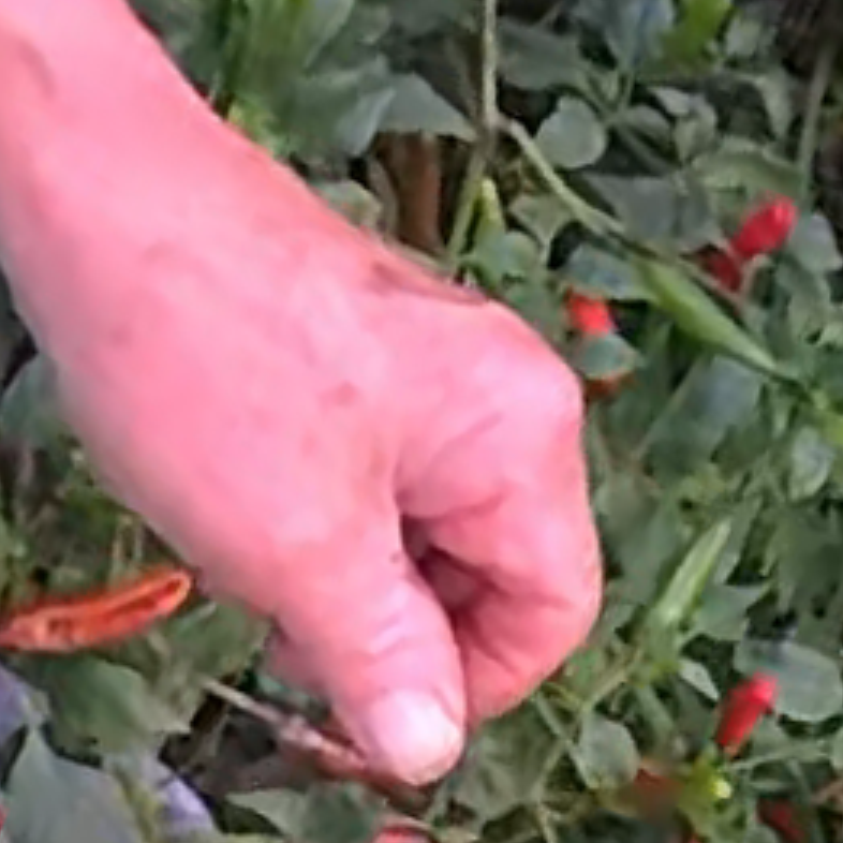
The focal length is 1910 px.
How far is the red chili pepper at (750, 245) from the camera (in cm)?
48.4
